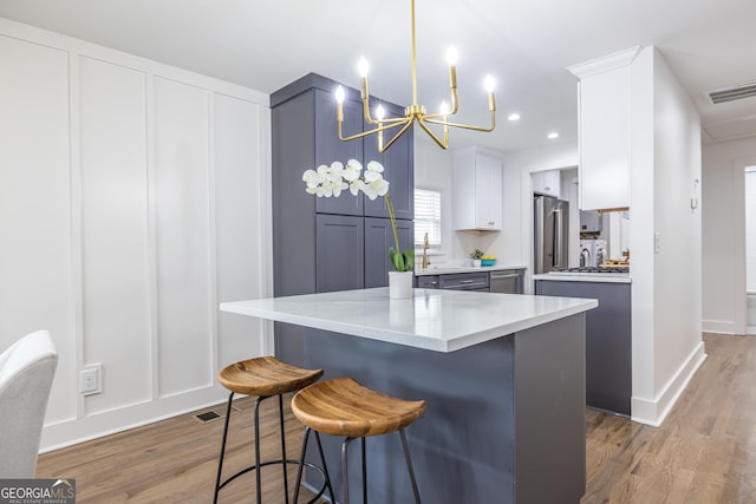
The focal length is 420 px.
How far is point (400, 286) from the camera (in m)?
1.93
